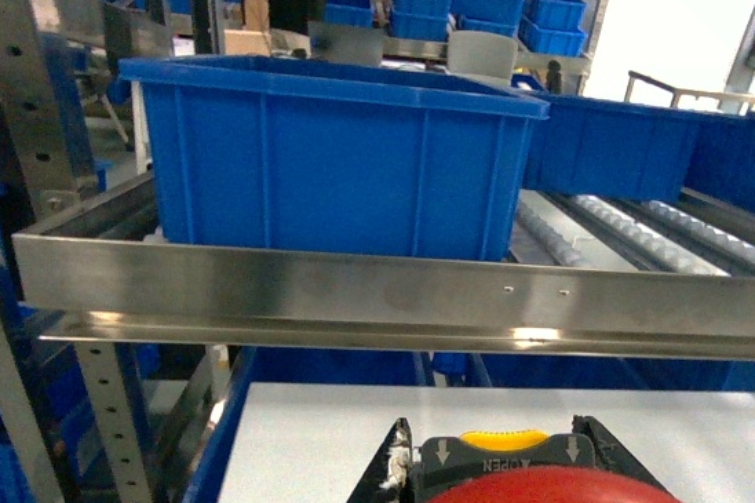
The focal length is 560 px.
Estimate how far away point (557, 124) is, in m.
0.974
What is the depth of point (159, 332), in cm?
51.2
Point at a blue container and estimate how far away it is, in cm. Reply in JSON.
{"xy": [263, 141], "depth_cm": 45.7}
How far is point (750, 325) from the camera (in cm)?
61.0
